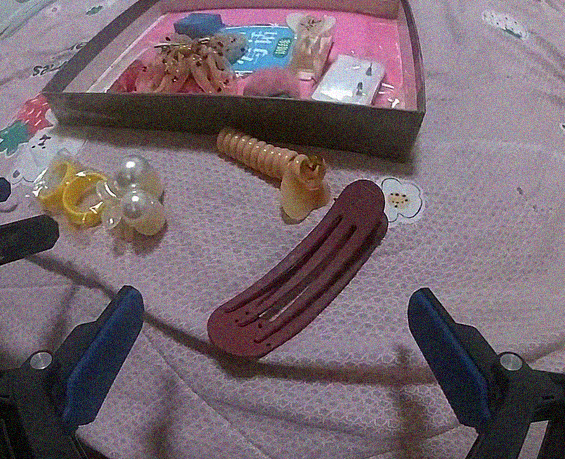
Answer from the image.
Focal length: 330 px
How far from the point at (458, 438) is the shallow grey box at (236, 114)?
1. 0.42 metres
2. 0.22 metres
2.
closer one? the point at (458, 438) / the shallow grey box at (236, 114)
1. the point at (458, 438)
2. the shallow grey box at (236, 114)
1.
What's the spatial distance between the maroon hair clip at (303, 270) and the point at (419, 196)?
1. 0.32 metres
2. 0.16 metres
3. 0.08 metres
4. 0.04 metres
3.
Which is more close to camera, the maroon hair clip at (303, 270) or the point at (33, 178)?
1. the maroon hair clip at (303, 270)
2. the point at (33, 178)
1.
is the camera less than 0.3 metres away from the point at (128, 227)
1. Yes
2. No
1.
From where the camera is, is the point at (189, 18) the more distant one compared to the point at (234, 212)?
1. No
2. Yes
2.
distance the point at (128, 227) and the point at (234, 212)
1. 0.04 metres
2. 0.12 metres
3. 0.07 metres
3.
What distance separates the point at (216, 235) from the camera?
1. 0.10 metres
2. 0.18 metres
2.
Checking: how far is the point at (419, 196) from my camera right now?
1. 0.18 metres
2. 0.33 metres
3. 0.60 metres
1.
